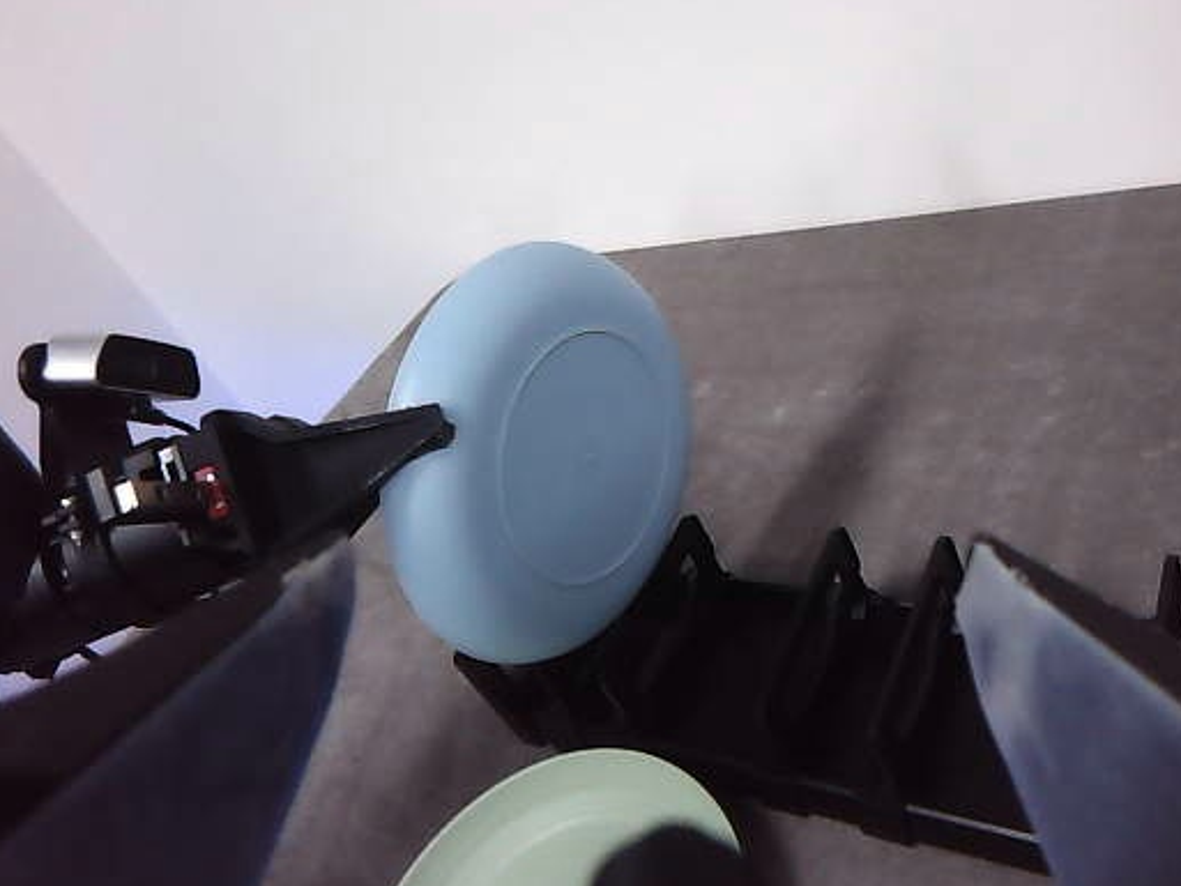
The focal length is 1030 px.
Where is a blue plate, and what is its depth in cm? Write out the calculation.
Position in the image: (528, 532)
Edges: (520, 661), (552, 246)
Size in pixels = sqrt((552 - 520)^2 + (661 - 246)^2) = 416 px
Actual size ≈ 17.6 cm
Distance = focal length * actual size / size in pixels = 1030 * 17.6 / 416 = 43.6 cm
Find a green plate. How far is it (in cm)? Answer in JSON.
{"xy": [528, 845], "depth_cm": 52.5}
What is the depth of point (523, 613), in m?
0.429
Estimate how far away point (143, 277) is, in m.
1.429
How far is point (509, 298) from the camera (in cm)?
41.7
